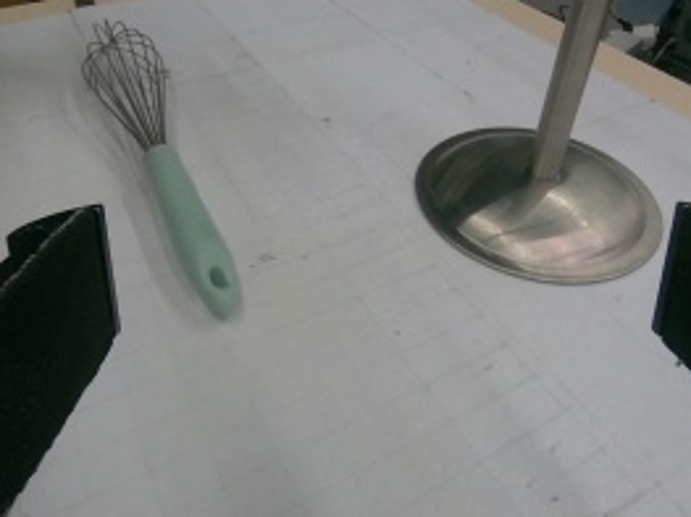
**Question:** Tell me whether the whisk located at x=124, y=64 has to head closer to the camera or farther from the camera to reach the pale green handle located at x=193, y=234.
**Answer:** Closer

**Question:** Which direction on screen, down or up, brings the whisk located at x=124, y=64 to the pale green handle located at x=193, y=234?
**Answer:** Down

**Question:** Is a finger opening of 40 mm too small for the pale green handle located at x=193, y=234? Yes or no?
**Answer:** No

